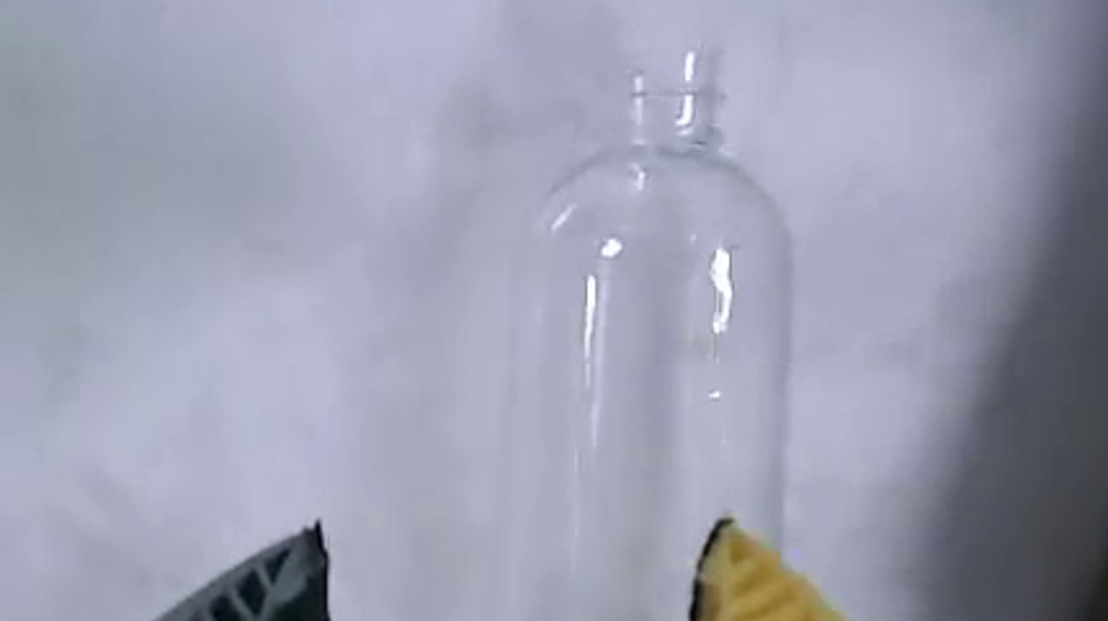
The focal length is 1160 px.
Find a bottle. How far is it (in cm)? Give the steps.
Pixel: (648, 400)
Endpoints: (508, 428), (781, 447)
Size in pixels = √((781 − 508)² + (447 − 428)²) = 274 px
Actual size ≈ 4.7 cm
Distance from the camera = focal length × actual size / size in pixels = 1160 × 4.7 / 274 = 19.9 cm
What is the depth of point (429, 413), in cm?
19.4
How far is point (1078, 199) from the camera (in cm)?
20.6
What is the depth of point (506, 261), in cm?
19.5
